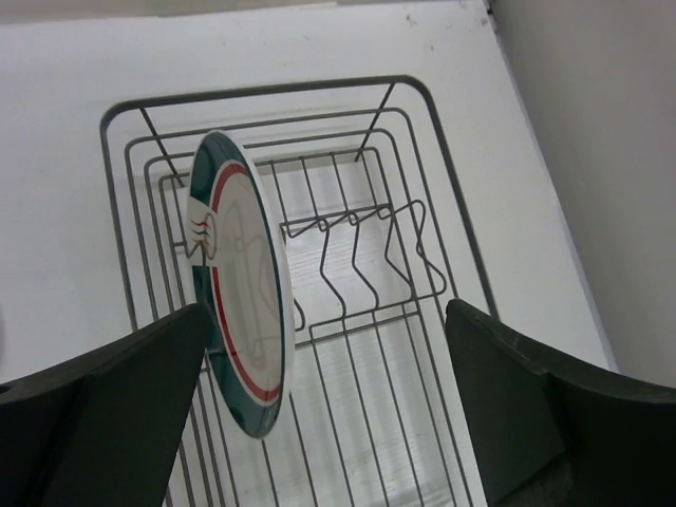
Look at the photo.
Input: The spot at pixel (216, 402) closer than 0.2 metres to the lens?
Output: no
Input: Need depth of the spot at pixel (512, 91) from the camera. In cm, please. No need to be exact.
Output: The spot at pixel (512, 91) sits about 50 centimetres away.
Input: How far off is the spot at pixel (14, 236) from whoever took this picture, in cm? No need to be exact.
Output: Roughly 35 centimetres.
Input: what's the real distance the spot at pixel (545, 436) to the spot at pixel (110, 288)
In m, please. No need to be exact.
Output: Around 0.37 metres.
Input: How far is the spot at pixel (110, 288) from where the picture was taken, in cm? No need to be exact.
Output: Somewhere near 36 centimetres.
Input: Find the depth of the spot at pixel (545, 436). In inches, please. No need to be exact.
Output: 3 inches from the camera.
